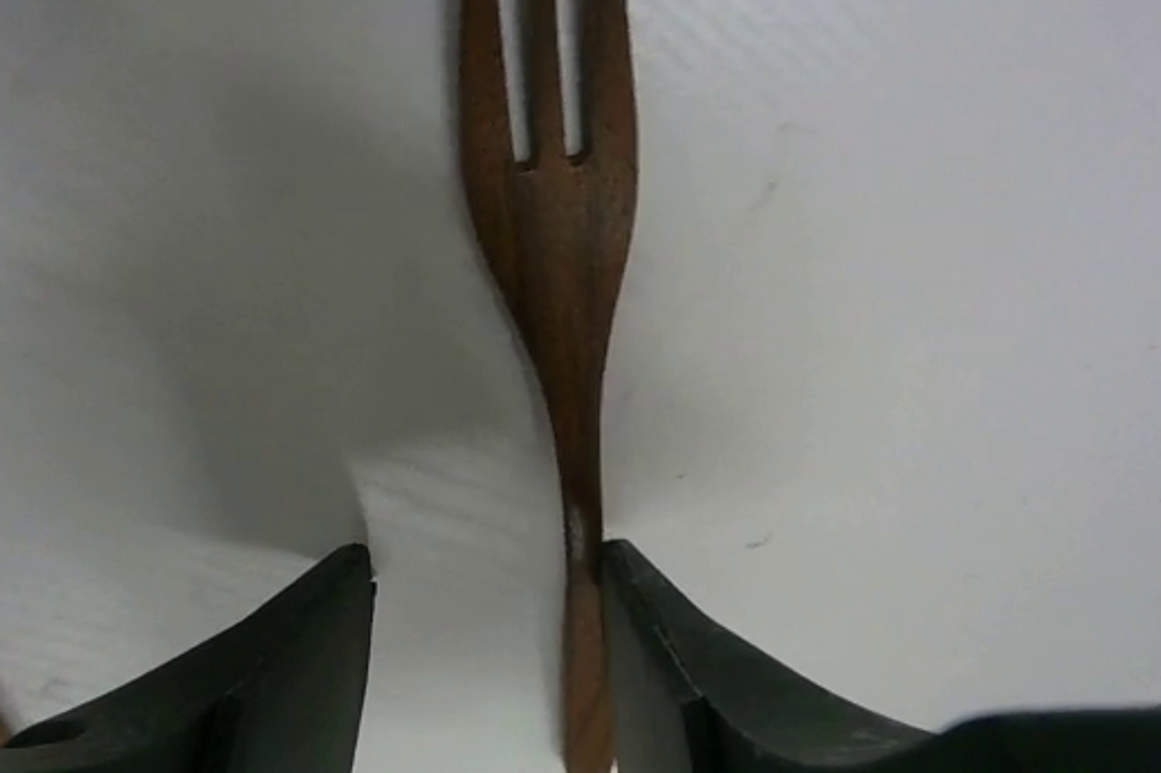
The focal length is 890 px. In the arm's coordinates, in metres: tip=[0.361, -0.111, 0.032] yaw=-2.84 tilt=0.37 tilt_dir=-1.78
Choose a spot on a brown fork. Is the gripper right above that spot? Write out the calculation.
Brown fork: at (549, 212)
Going straight down, the gripper lands at: (478, 535)
Gap right in the image: about 0.011 m
Gap up in the image: about 0.057 m
Image right, in the arm's axes = (cos(yaw), sin(yaw)) = (cos(-2.84), sin(-2.84)) = (-0.955, -0.297)
Image up, in the arm's axes = (-sin(yaw), cos(yaw)) = (0.297, -0.955)
Move = gap right * image right + gap up * image up = 0.011 * (-0.955, -0.297) + 0.057 * (0.297, -0.955) = (0.006, -0.058) m
Target = tip + move = (0.361, -0.111) + (0.006, -0.058) = (0.367, -0.169) m
Length of the move = sqrt(0.006^2 + (-0.058)^2) = 0.058 m
Lined up (within 0.02 m)? 0.058 >= 0.02, so no
